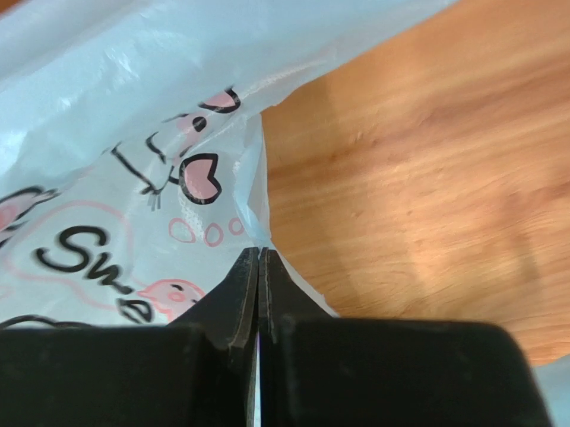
the bag at x=88, y=161 depth (millimeters) ... 207
the spot at x=158, y=295 range from camera (millimeters) ... 233
measured depth of the spot at x=4, y=181 (millimeters) ... 199
the spot at x=426, y=201 distance from lens (millimeters) ... 212
